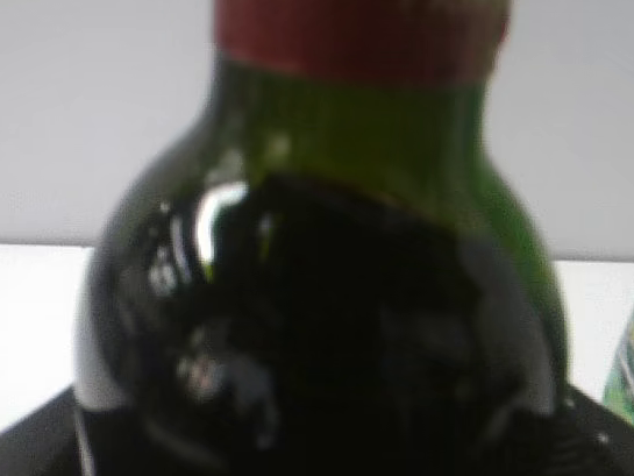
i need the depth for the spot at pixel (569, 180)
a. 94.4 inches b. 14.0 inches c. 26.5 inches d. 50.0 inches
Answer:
b
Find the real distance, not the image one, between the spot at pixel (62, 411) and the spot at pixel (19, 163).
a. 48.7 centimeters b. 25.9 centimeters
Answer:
b
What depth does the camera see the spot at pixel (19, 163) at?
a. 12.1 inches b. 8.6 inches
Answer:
a
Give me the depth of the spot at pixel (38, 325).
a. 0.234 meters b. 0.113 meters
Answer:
a
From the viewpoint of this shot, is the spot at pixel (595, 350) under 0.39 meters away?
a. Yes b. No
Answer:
a
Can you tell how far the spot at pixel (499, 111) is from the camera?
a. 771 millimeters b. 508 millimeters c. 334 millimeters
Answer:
c
